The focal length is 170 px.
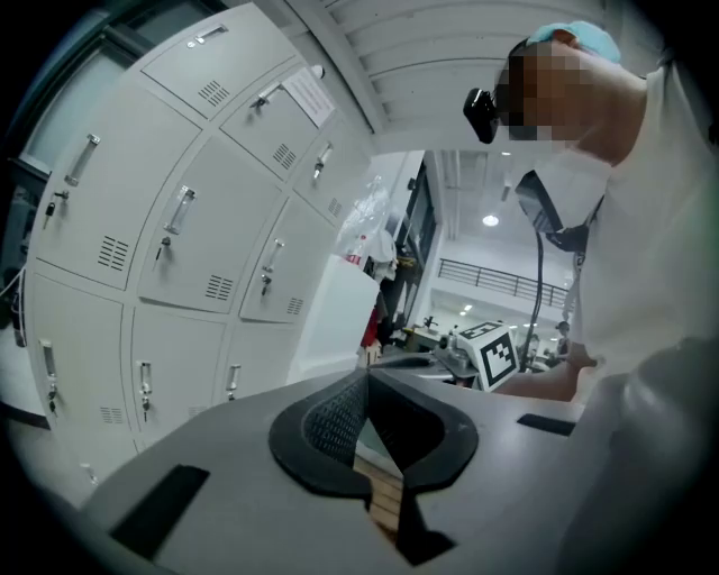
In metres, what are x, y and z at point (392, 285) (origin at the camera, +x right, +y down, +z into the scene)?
(0.298, -0.006, 1.715)

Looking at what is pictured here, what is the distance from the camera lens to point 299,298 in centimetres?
65.8

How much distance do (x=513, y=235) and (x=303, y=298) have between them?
6.655m

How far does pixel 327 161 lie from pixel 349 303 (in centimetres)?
67.6

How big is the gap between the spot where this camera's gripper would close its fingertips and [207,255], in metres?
0.501

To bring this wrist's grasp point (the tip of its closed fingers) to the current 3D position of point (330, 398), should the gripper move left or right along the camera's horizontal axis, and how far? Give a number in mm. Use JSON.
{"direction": "left", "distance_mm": 24}

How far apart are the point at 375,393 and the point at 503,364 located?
174 mm

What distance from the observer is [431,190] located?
4.246 m

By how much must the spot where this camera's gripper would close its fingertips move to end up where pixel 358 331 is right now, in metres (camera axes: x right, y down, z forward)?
(-0.037, 0.233, 0.934)

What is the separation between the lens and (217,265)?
1.243 feet

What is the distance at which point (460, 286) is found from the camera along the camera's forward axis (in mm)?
5380

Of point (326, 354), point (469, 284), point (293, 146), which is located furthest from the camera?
point (469, 284)

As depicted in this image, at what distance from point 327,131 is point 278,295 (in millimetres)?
677

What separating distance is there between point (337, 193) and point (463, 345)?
73.3 centimetres

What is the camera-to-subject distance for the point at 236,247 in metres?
0.413

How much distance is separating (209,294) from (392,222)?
2.133m

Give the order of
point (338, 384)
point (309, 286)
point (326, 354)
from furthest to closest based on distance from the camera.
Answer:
point (326, 354) > point (309, 286) > point (338, 384)

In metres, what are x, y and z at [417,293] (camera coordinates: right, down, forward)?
(1.669, 0.227, 5.119)

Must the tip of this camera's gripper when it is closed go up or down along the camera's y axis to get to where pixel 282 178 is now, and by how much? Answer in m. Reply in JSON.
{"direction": "up", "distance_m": 0.407}

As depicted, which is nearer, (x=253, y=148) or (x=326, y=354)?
(x=253, y=148)

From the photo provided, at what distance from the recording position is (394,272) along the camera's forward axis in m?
1.722

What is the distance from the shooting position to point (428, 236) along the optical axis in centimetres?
517.5

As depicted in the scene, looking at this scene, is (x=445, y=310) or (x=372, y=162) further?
(x=445, y=310)

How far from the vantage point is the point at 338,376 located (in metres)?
0.095

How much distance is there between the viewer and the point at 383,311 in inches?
57.84

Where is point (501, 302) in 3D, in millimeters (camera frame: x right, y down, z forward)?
(4500, 533, 4634)

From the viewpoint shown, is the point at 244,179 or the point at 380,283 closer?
the point at 244,179
